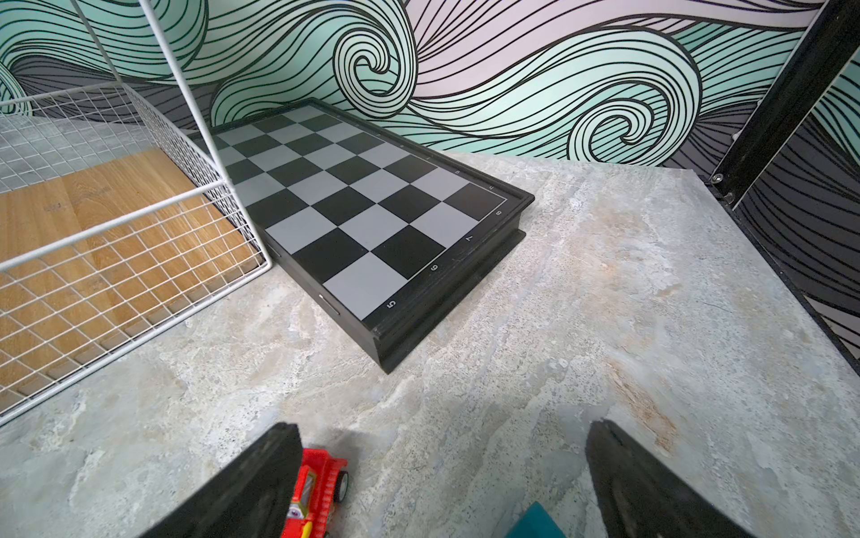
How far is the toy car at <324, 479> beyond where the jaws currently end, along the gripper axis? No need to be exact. approx. 0.03 m
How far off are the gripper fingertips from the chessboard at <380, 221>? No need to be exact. approx. 0.19 m
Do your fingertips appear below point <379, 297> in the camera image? yes
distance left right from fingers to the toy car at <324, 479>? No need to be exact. left by 0.06 m
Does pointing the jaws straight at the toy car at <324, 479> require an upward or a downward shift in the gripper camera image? down
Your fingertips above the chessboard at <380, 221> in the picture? no
